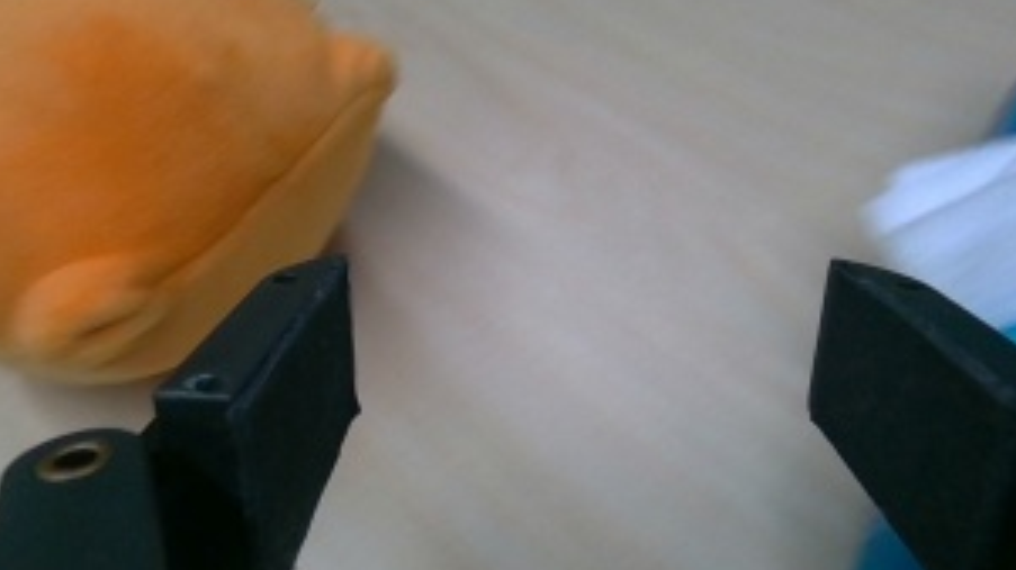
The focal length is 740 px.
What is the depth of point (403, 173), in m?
0.255
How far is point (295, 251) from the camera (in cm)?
19.0
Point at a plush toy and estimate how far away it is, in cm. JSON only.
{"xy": [89, 106], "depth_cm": 14.6}
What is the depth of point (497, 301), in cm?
21.5
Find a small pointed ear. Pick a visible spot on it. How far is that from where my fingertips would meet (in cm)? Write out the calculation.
Where the fingertips would meet: pixel (570, 292), depth ~ 11.2 cm
Small pointed ear: pixel (89, 308), depth ~ 14.4 cm
Forward = object depth - fingertip depth = 14.4 - 11.2 = 3.2 cm
Right of the fingertips ~ -9.2 cm
Down from the fingertips ~ 0.5 cm
Total distance = sqrt(forward**2 + right**2 + down**2) = sqrt(3.2**2 + (-9.2)**2 + 0.5**2) = 9.8 cm
